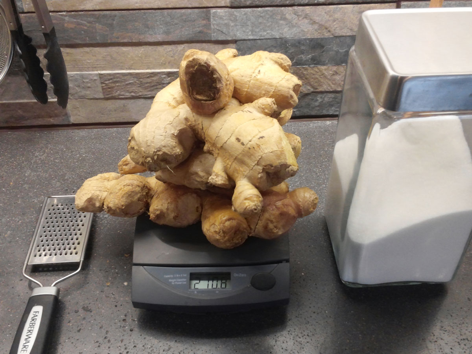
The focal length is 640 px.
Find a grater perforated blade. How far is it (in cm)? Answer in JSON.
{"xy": [59, 233], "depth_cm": 69.9}
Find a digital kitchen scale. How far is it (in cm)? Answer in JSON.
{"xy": [206, 271], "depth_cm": 61.9}
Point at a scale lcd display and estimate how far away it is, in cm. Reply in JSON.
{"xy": [210, 281], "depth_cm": 62.2}
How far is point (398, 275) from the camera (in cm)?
64.6
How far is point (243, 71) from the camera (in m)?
0.592
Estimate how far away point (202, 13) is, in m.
0.834
